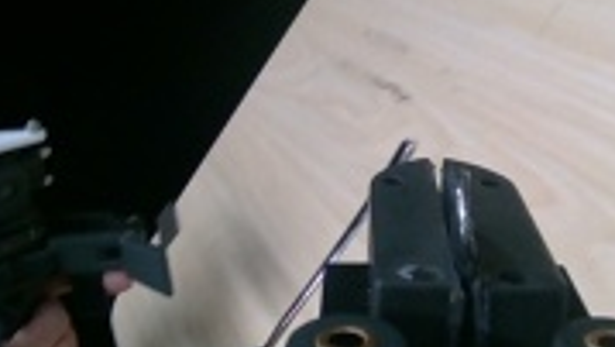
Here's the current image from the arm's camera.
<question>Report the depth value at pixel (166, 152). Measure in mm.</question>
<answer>Roughly 1130 mm</answer>
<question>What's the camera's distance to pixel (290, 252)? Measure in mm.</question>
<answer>Roughly 432 mm</answer>
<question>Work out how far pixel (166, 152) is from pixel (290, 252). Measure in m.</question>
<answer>Roughly 0.729 m</answer>
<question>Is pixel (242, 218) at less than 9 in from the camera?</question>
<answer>No</answer>
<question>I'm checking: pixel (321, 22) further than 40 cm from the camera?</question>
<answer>Yes</answer>
